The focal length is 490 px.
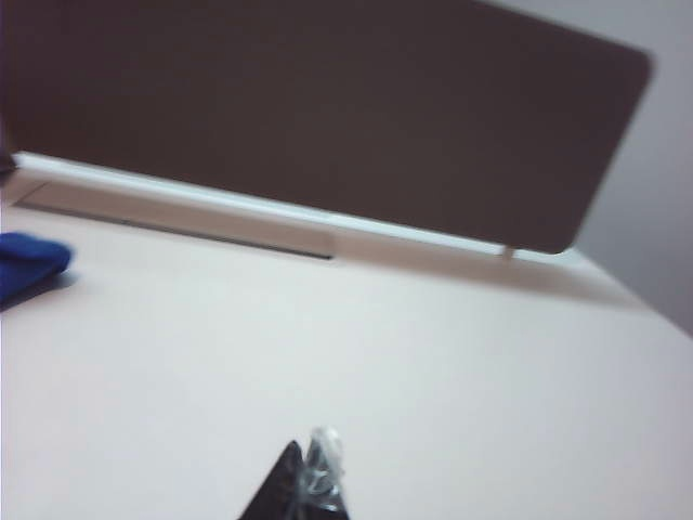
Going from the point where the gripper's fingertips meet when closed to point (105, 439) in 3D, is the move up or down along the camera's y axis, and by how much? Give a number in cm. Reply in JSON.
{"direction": "down", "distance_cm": 7.4}

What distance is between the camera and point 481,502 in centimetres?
32.9

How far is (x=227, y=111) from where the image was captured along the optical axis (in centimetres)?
66.6

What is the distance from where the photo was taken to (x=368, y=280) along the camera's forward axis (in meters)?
0.609

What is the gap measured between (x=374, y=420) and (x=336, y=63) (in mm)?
476

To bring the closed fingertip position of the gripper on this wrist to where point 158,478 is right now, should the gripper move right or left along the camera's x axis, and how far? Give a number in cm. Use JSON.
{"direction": "left", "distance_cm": 10.4}

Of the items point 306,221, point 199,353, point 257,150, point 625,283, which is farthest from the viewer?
point 625,283

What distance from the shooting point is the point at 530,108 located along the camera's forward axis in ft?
2.344

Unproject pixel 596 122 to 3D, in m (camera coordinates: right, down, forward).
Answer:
(0.361, -0.201, 0.735)

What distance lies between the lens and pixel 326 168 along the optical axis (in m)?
0.719

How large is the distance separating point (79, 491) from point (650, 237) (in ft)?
3.212

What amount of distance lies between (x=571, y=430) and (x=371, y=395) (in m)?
0.178

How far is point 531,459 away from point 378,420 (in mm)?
121

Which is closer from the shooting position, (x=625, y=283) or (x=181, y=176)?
(x=181, y=176)

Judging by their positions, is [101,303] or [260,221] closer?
[101,303]

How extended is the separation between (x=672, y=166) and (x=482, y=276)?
0.455m

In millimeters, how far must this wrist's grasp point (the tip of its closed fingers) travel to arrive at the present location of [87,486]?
240

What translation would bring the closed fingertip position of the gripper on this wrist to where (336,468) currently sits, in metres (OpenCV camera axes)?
(-0.002, 0.101, 0.230)

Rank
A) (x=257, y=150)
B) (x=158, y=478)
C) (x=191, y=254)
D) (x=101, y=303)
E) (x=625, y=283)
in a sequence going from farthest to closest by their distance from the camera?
(x=625, y=283)
(x=257, y=150)
(x=191, y=254)
(x=101, y=303)
(x=158, y=478)

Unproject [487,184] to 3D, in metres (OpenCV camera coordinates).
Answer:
(0.208, -0.114, 0.761)

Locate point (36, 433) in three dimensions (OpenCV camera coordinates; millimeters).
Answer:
(-189, 105, 294)

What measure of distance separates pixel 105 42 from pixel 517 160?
22.99 inches

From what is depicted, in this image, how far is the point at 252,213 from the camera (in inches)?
28.41

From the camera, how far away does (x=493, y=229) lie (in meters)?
0.797

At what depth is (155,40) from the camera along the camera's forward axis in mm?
620

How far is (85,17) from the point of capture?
60.0 centimetres

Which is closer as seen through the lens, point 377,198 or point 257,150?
point 257,150
